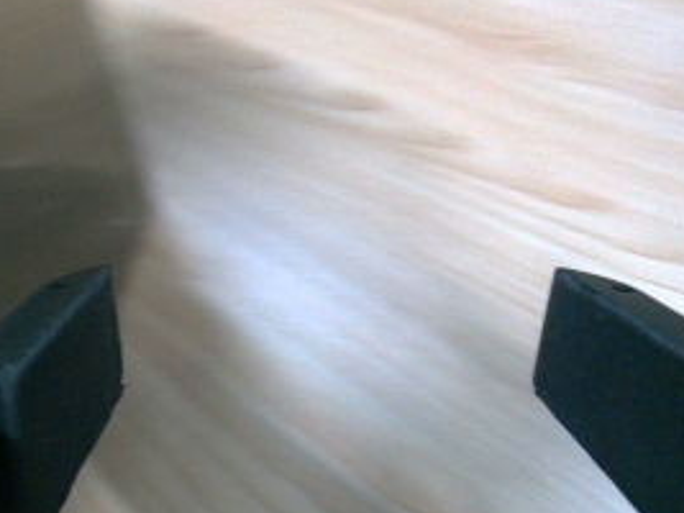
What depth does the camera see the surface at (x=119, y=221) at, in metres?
0.184 metres.
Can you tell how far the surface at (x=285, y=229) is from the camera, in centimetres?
18.0 centimetres.
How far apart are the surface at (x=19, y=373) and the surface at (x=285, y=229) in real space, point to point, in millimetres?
123 millimetres.
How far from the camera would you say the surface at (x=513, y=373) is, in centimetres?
15.2 centimetres.
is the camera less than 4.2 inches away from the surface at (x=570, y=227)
No.
